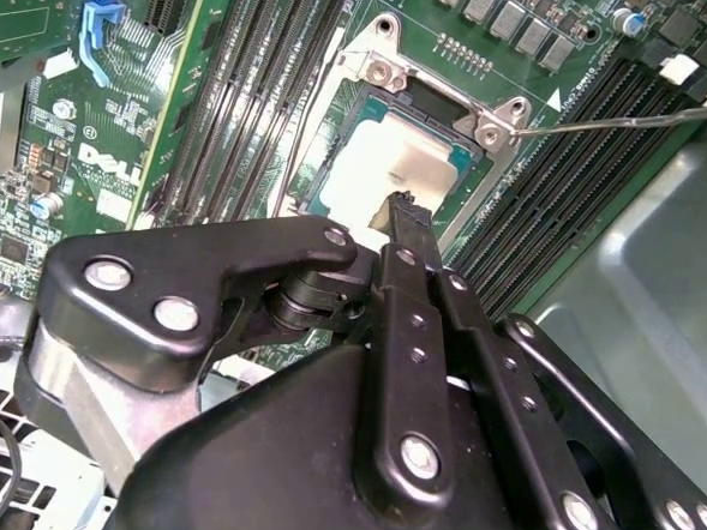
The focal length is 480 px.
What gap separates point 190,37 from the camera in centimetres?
13.4

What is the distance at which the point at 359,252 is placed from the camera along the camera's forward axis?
12.8 centimetres

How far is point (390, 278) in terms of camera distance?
11.0 cm

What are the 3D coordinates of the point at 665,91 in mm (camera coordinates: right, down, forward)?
(109, -60, 160)

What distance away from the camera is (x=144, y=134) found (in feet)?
0.604

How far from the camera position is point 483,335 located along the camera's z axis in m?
0.103

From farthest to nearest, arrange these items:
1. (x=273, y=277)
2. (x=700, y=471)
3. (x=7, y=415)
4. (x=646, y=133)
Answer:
1. (x=7, y=415)
2. (x=646, y=133)
3. (x=700, y=471)
4. (x=273, y=277)

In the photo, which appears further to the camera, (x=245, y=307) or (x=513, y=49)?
(x=513, y=49)

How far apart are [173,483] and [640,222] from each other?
0.196 m

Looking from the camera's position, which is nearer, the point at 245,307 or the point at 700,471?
the point at 245,307

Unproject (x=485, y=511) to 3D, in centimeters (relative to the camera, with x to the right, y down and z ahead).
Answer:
(2.0, 3.7, 7.0)

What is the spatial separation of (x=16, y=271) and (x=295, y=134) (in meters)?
0.153

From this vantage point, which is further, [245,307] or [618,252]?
[618,252]

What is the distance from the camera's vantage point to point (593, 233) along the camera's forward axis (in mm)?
197

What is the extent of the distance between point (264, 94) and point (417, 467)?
5.71 inches

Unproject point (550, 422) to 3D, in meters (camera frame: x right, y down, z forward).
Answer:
(0.035, 0.028, 0.085)

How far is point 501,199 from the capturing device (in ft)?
0.622

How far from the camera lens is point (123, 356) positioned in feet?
0.223

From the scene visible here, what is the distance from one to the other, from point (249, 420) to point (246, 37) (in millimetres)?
138

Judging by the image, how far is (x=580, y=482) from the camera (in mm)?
74

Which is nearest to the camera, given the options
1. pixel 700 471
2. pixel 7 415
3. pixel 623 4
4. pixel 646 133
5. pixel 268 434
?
pixel 268 434

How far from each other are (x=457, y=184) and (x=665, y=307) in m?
0.085
